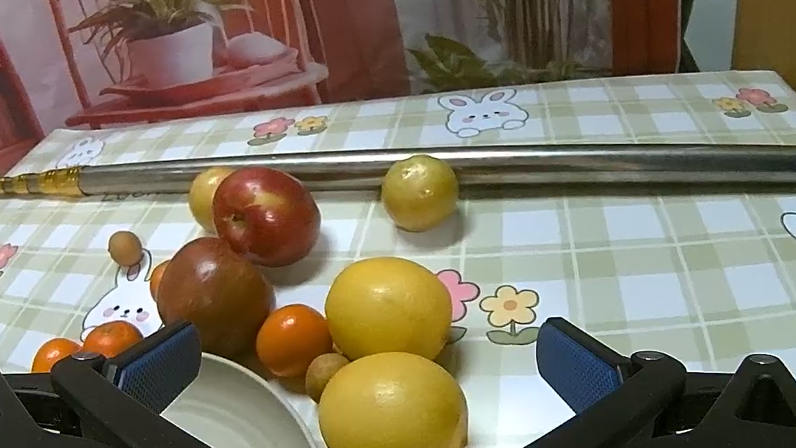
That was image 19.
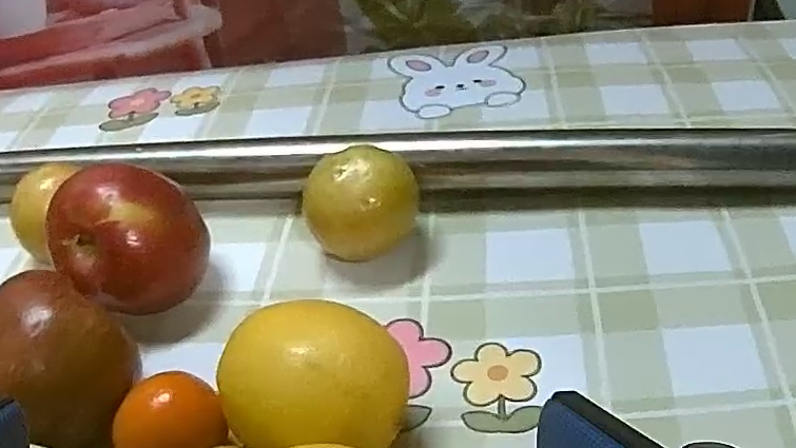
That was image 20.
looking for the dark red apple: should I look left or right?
left
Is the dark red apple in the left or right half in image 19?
left
